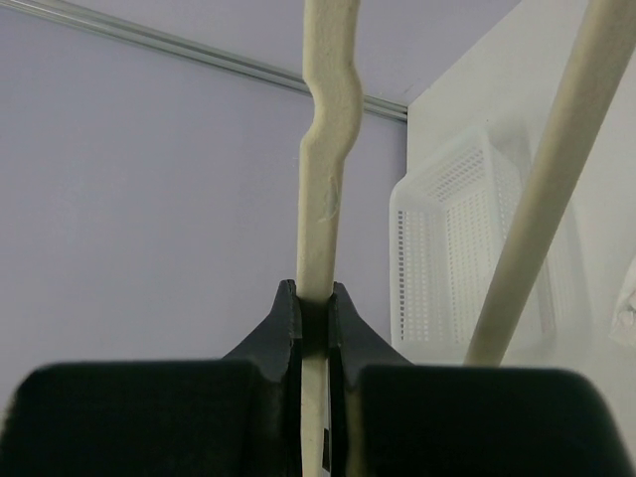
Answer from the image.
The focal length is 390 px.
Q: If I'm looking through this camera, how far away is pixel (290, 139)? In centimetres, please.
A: 88cm.
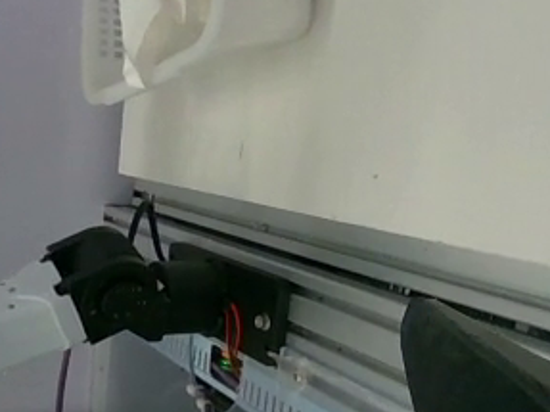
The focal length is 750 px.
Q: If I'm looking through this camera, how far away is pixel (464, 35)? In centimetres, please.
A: 45cm.
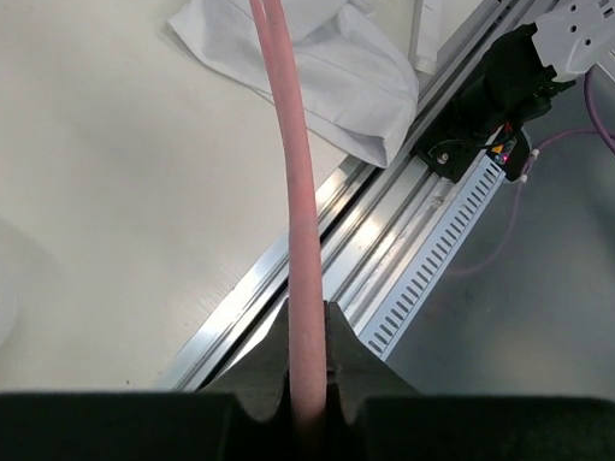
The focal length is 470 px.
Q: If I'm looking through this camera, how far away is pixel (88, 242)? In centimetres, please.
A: 43cm.
